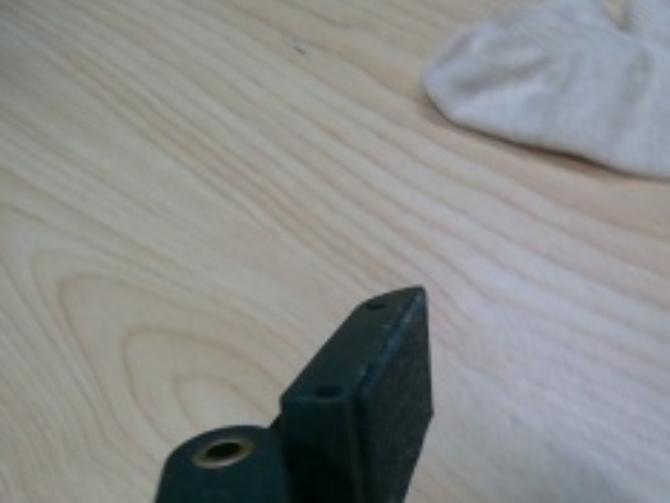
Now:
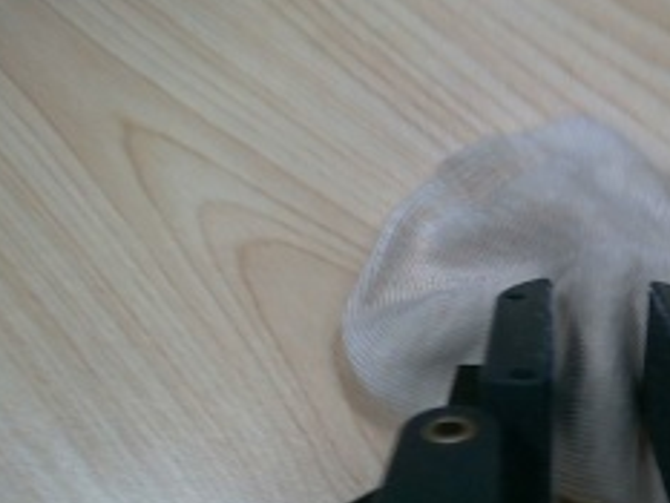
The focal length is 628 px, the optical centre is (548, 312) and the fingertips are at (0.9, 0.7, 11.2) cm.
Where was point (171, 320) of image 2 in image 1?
out of view
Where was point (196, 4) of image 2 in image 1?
[54, 113]
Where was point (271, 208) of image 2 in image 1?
[90, 252]
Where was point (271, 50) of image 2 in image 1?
[108, 141]
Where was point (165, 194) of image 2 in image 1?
[7, 248]
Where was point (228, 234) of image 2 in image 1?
[53, 272]
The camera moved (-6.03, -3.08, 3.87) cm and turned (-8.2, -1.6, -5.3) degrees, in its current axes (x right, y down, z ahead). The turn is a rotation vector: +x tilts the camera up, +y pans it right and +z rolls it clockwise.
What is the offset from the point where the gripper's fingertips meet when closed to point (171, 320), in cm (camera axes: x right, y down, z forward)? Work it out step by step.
Same point in image 1: out of view, so can't triangulate
Depth: about 11.9 cm
Right of the camera = (x - centre x) * depth / focal length = (171 - 548) * 11.9 / 628 = -7.1 cm
Down from the camera = (y - centre y) * depth / focal length = (320 - 312) * 11.9 / 628 = 0.2 cm
From the fingertips = (right, down, depth) - fingertips = (-7.1, 0.2, 11.9) - (0.9, 0.7, 11.2) = (-8.0, -0.5, 0.7) cm
Between the fingers? no
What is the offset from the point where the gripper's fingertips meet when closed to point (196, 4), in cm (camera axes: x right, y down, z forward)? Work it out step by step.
Same point in image 1: (54, 113)
Lens distortion: small
With the camera's turn undone = (54, 113) rotated by (8.2, 1.6, 5.3) degrees = (77, -33)
Disparity in x = 77 - 196 = -119 px
Pixels from centre = 77 - 548 = -471 px
Depth = (focal length * move right - pixels from centre * move ahead) / disparity = (628 * (-6.03) - (-471) * 3.87) / (-119) = (-3786.84 - (-1822.77)) / (-119) = -1964.07 / (-119) = 16.5 cm
Right of the camera: about -9.3 cm
Down from the camera: about -8.2 cm
From the fingertips = (right, down, depth) - fingertips = (-9.3, -8.2, 16.5) - (0.9, 0.7, 11.2) = (-10.2, -8.9, 5.3) cm
Between the fingers? no
